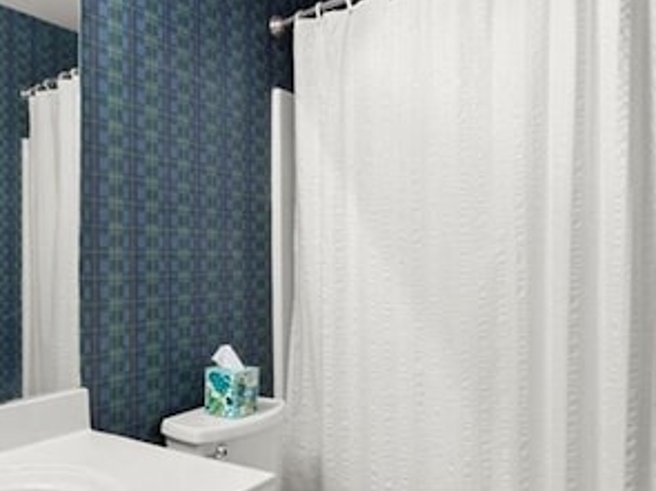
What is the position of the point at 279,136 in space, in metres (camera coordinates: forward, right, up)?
(2.17, -0.17, 0.35)

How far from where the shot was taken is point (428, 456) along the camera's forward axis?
72.6 inches

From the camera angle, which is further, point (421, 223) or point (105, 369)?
point (421, 223)

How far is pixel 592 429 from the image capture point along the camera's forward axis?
5.50 feet

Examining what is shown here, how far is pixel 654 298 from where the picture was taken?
1.64 m

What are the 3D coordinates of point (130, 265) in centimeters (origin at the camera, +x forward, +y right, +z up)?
(156, -48, -5)

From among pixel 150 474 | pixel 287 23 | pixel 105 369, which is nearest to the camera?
pixel 150 474

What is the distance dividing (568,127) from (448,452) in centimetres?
87

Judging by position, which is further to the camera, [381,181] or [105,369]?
[381,181]

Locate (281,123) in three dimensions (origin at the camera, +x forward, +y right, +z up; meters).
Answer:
(2.18, -0.16, 0.40)

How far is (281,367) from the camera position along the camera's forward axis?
2.18 metres

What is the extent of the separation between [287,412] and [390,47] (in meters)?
1.14

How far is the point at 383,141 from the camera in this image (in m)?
1.94

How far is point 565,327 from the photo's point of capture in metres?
1.67

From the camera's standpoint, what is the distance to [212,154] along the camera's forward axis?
1866 mm

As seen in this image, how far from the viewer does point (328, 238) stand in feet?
6.64

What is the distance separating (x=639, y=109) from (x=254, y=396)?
1.15 meters

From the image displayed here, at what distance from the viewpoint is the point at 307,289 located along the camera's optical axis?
6.81ft

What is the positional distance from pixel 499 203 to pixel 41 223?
1.12 m

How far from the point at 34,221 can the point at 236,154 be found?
0.79 meters

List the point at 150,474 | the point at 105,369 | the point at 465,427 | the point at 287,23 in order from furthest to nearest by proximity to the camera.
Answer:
1. the point at 287,23
2. the point at 465,427
3. the point at 105,369
4. the point at 150,474

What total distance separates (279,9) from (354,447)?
4.60 feet

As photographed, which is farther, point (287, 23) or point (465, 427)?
point (287, 23)
